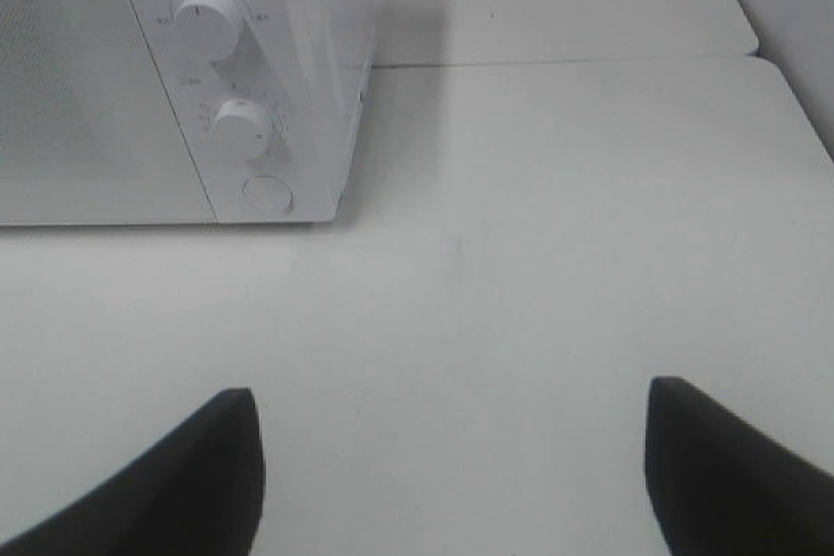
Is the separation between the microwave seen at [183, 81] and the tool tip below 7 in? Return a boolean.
False
